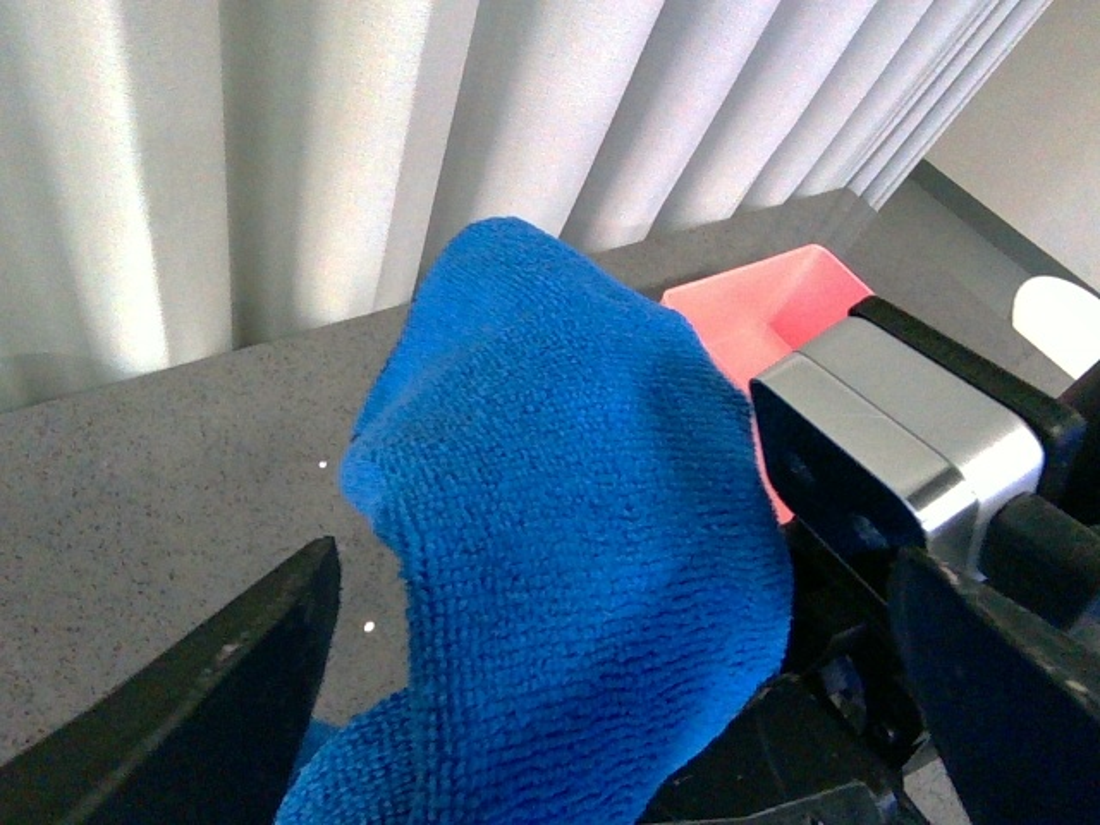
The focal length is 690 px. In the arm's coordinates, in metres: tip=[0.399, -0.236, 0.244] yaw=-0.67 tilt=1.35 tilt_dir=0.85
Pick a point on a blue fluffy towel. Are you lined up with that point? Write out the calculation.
Blue fluffy towel: pixel (552, 464)
Going straight down, the gripper lands at: (599, 585)
Error right in the image ≈ -0.008 m
Error up in the image ≈ 0.020 m
Image right, in the arm's axes = (cos(yaw), sin(yaw)) = (cos(-0.67), sin(-0.67)) = (0.784, -0.621)
Image up, in the arm's axes = (-sin(yaw), cos(yaw)) = (0.621, 0.784)
Move = error right × image right + error up × image up = -0.008 × (0.784, -0.621) + 0.020 × (0.621, 0.784) = (0.006, 0.021) m
New position = tip + move = (0.399, -0.236) + (0.006, 0.021) = (0.405, -0.215) m
Length of the move = √(0.006² + 0.021²) = 0.022 m
Lined up (within 0.02 m)? 0.022 ≥ 0.02, so no
